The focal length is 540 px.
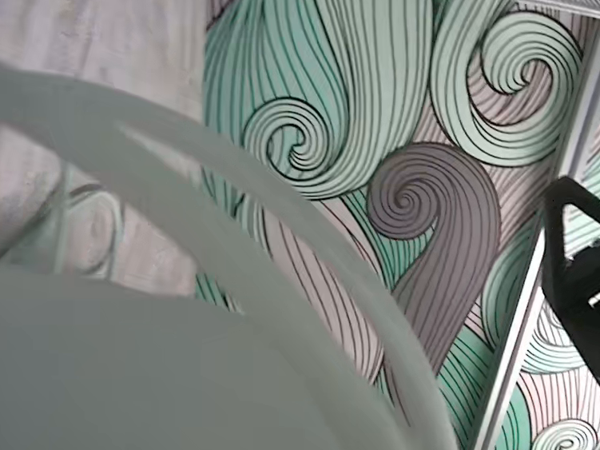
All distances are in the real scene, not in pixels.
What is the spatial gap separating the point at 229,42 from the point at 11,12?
0.350 meters

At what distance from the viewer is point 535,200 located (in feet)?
2.028

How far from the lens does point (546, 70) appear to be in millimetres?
556

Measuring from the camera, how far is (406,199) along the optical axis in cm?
65.2

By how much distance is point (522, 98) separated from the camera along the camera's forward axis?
0.574 meters

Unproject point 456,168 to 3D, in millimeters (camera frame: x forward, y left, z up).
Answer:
(623, -192, 63)

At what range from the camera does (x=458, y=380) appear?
745 mm

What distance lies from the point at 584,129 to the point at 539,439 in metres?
0.453

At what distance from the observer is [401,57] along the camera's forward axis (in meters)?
0.586

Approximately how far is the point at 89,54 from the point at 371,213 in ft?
1.267

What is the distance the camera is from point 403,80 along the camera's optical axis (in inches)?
23.42

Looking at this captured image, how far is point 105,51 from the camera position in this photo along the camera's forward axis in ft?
1.223

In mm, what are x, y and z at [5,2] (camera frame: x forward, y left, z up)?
(281, 129, 96)

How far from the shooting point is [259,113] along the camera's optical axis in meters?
0.644

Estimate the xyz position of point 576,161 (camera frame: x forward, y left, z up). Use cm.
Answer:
(55.9, -31.7, 6.7)
